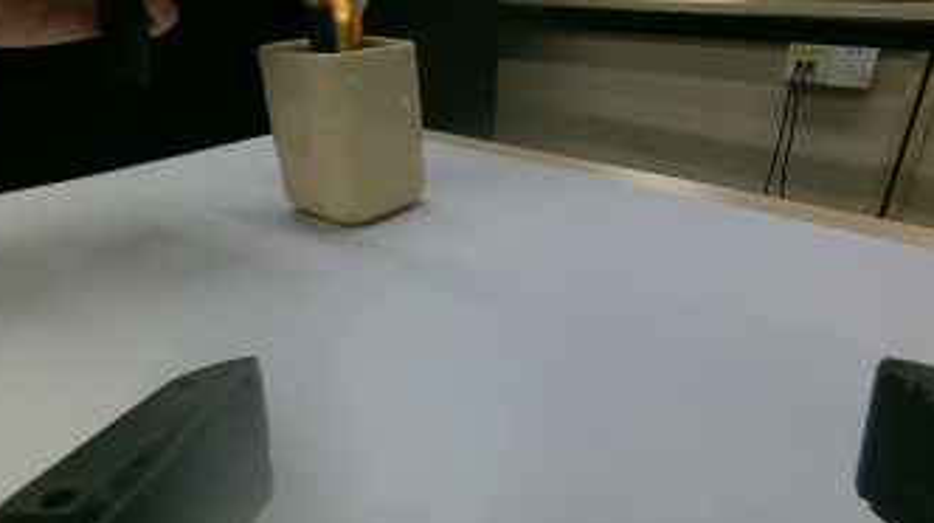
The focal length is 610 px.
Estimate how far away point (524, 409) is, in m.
0.244
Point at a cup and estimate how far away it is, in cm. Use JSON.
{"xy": [341, 97], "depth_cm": 36.5}
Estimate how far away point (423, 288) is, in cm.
33.5
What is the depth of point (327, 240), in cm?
39.3
